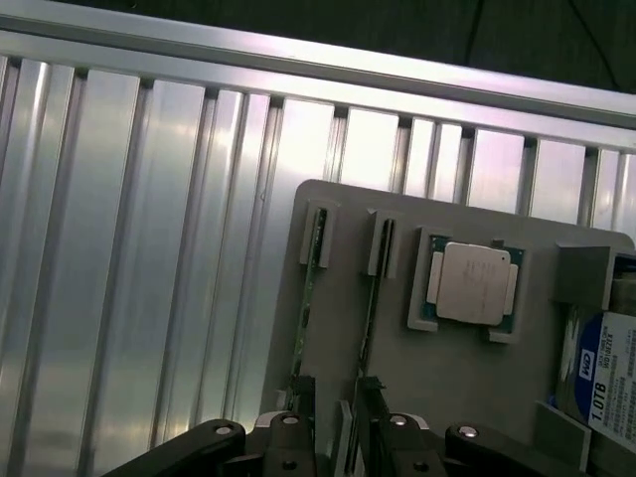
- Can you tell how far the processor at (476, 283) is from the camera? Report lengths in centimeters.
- 21.7 cm
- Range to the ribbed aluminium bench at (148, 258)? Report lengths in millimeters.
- 228 mm
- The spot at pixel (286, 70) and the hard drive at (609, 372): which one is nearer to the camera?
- the hard drive at (609, 372)
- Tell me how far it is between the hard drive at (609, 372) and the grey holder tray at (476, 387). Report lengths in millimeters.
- 66 mm
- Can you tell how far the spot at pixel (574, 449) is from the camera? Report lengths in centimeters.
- 19.6 cm
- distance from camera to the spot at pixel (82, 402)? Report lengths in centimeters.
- 22.4 cm
